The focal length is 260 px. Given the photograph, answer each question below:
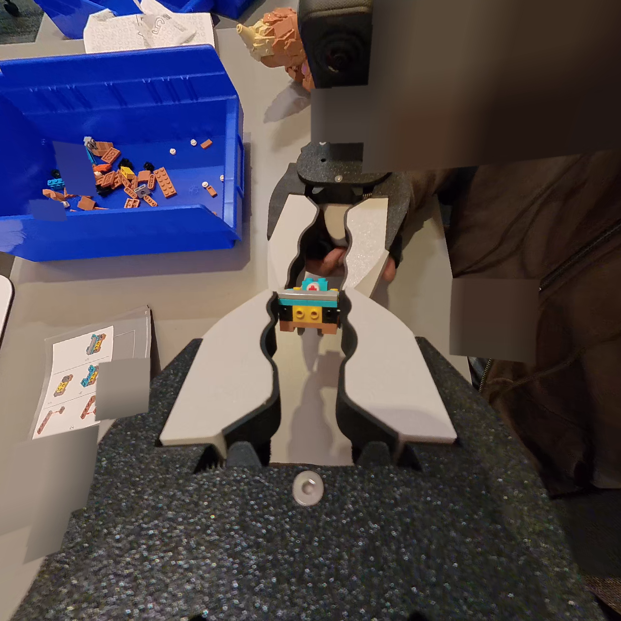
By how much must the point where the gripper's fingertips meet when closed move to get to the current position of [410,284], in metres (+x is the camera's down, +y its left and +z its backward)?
(-0.023, -0.123, -0.175)

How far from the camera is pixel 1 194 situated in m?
0.313

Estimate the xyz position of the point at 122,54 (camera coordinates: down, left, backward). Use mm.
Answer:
(-287, 211, -292)

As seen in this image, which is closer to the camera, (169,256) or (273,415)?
(273,415)

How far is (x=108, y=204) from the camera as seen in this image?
362 millimetres

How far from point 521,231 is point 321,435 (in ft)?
0.991

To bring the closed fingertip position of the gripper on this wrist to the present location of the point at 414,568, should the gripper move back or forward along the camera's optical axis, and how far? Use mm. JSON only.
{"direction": "back", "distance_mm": 104}

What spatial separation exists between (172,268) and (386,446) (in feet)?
1.143

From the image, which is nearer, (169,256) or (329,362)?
(329,362)

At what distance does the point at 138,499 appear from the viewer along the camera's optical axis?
2.03 inches

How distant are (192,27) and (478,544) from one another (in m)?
0.641

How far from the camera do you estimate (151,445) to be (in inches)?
2.39

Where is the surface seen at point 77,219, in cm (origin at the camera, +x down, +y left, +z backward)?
(-8.6, 21.9, -24.5)

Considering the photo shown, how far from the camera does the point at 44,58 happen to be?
0.294 meters

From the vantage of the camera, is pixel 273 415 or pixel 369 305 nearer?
pixel 273 415

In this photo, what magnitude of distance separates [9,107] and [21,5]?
9.015ft

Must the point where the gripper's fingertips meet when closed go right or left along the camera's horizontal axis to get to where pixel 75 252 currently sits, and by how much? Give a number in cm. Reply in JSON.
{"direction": "left", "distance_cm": 28.8}

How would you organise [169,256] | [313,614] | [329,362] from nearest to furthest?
[313,614] < [329,362] < [169,256]

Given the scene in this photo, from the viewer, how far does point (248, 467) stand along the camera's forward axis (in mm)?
56

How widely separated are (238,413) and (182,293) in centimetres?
29.9

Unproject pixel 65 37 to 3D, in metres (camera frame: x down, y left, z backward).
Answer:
(-0.586, 0.526, -0.558)

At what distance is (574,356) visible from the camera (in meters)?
0.233

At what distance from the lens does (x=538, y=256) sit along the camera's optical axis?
0.257 metres

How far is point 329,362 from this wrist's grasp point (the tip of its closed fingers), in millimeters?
170

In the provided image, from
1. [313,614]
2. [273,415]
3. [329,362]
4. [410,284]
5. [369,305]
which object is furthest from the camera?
[410,284]

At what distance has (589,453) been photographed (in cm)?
27.9

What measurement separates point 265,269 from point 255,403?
27.5cm
